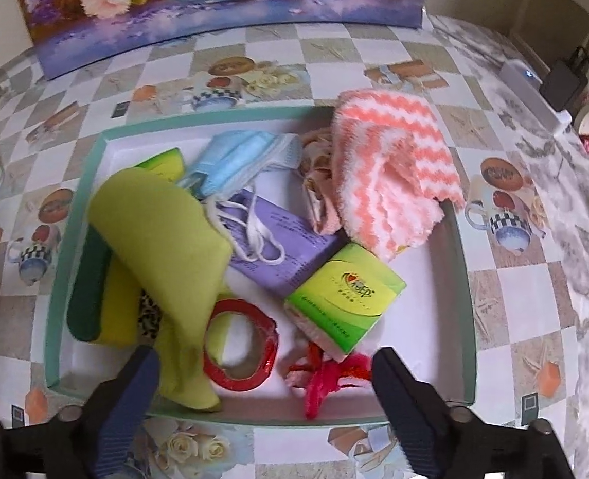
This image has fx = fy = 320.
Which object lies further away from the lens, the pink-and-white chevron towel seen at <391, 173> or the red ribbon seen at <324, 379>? the pink-and-white chevron towel
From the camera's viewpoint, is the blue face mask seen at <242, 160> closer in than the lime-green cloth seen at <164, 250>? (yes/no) no
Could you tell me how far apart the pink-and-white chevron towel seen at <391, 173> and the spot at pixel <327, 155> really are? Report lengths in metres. 0.052 m
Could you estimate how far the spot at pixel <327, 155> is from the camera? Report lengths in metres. 0.229 m
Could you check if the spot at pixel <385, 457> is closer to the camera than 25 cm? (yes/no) yes
